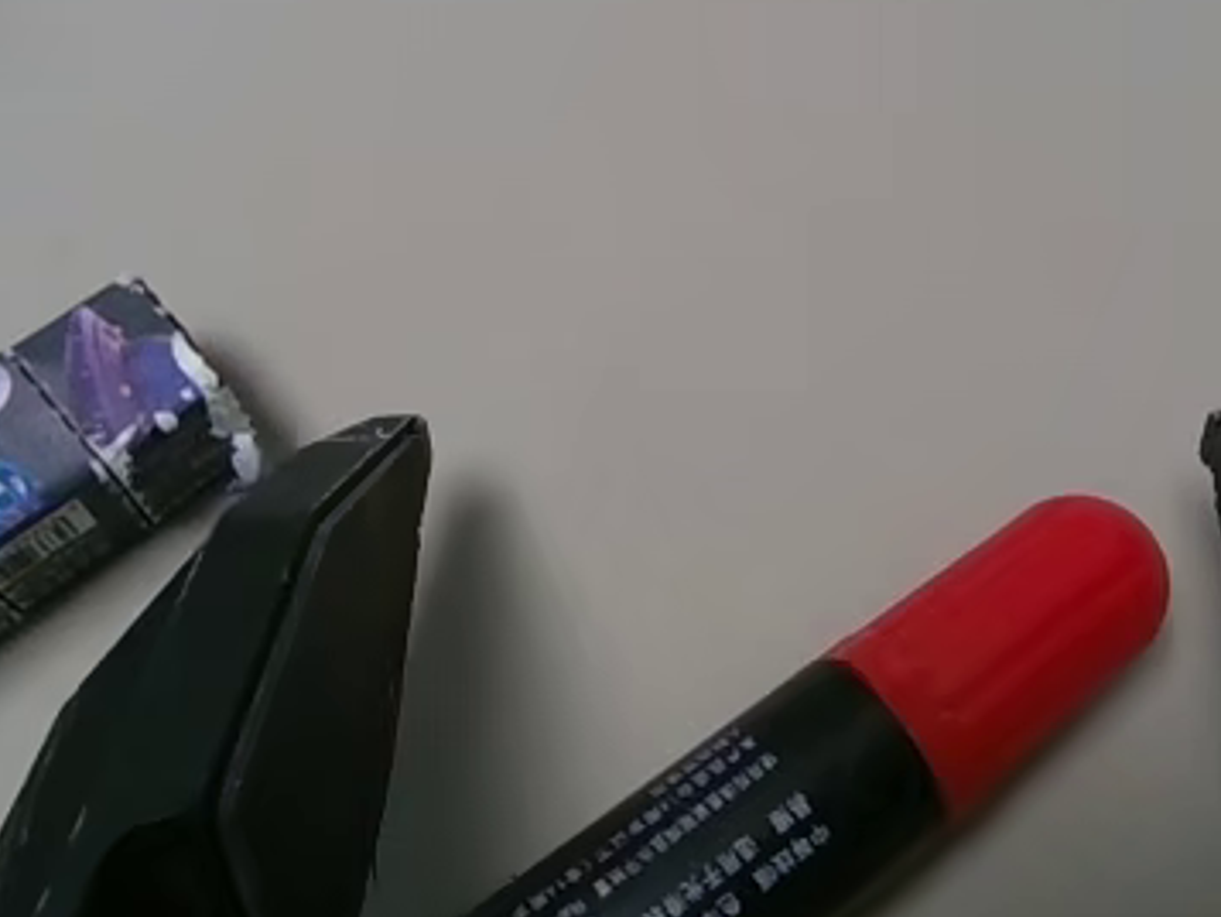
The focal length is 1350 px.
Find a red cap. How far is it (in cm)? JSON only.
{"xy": [1044, 610], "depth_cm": 11.9}
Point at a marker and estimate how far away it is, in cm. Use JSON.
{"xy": [897, 730], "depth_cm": 11.1}
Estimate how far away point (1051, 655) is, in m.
0.118
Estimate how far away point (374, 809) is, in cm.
10.3
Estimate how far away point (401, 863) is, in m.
0.118
